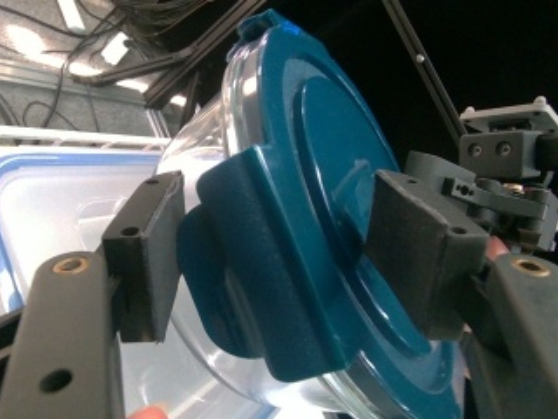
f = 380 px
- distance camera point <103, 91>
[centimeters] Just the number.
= 141.0
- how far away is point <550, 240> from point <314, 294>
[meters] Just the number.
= 0.203
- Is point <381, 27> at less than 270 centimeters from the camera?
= yes
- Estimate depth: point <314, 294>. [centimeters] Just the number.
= 8.6
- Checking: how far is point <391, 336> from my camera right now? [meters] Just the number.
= 0.109
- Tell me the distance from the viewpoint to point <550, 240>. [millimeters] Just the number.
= 226
